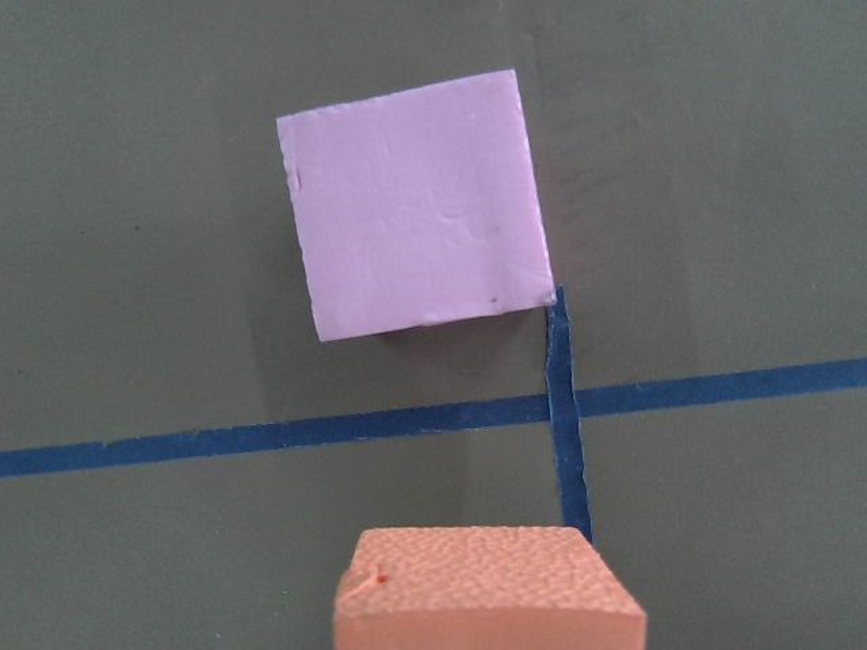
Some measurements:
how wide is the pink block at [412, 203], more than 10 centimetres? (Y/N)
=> N.
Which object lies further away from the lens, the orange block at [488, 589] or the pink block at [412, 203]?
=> pink block
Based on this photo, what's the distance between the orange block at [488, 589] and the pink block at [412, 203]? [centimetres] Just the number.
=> 9.5
